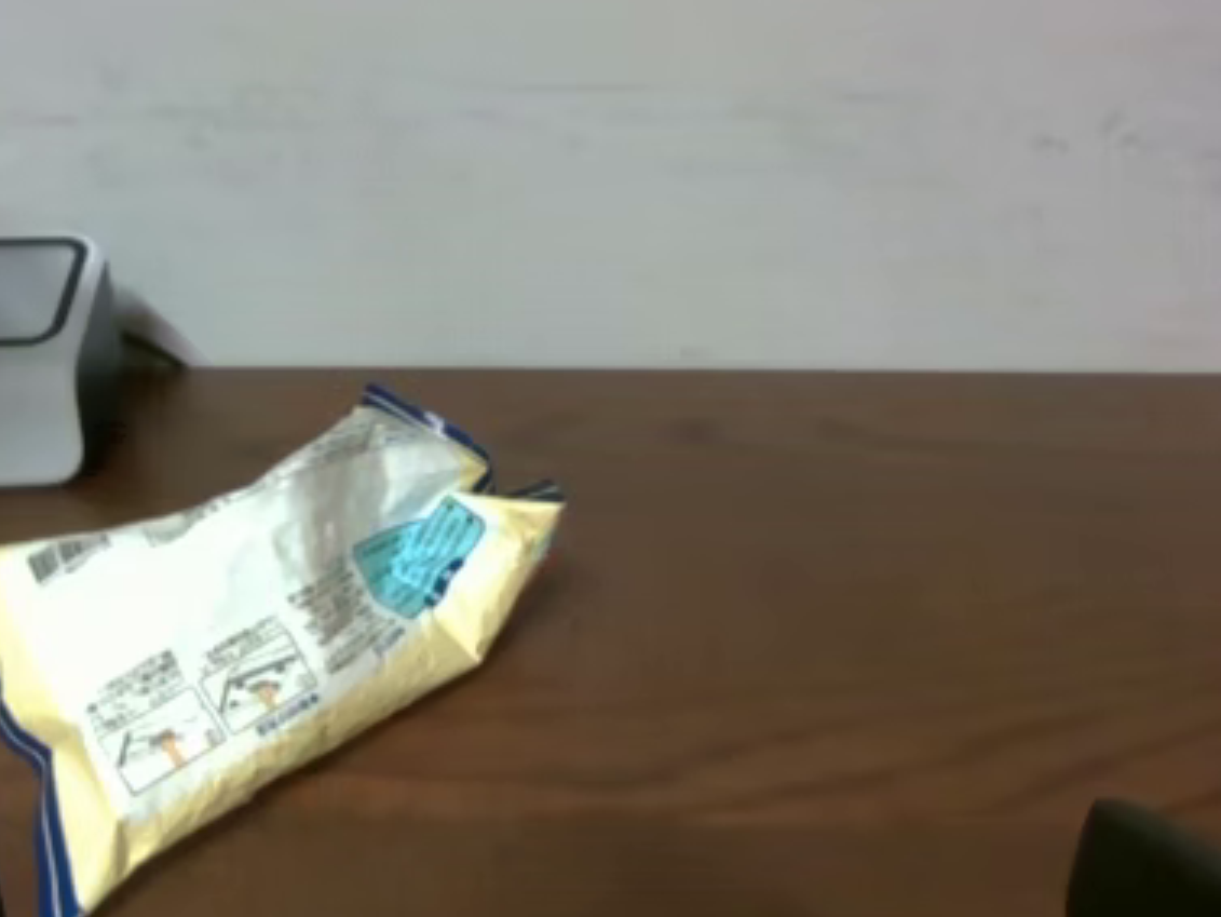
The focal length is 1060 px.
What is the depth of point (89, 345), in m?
0.493
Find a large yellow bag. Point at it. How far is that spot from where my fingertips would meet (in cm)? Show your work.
Where the fingertips would meet: at (513, 916), depth ~ 9.5 cm
Large yellow bag: at (182, 646), depth ~ 31.7 cm
Ahead = object depth - fingertip depth = 31.7 - 9.5 = 22.2 cm
Right of the fingertips ~ -10.0 cm
Down from the fingertips ~ 0.0 cm
Straight-line distance = sqrt(ahead**2 + right**2 + down**2) = sqrt(22.2**2 + (-10.0)**2 + 0.0**2) = 24.3 cm
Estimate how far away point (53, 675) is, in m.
0.309
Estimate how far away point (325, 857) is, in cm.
30.3
